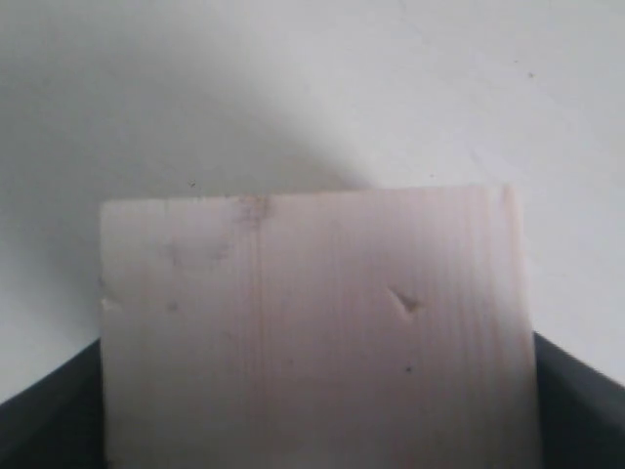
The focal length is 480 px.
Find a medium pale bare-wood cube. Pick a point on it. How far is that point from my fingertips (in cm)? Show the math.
Where the fingertips would meet: at (317, 349), depth: about 12.0 cm
Medium pale bare-wood cube: at (348, 329), depth: about 7.6 cm
Forward = object depth - fingertip depth = 7.6 - 12.0 = -4.4 cm
Right of the fingertips: about 0.4 cm
Down from the fingertips: about -1.5 cm
Total distance = sqrt(forward^2 + right^2 + down^2) = sqrt((-4.4)^2 + 0.4^2 + (-1.5)^2) = 4.7 cm
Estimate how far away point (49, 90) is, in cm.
18.3
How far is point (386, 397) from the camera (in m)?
0.07
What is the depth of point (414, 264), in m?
0.08
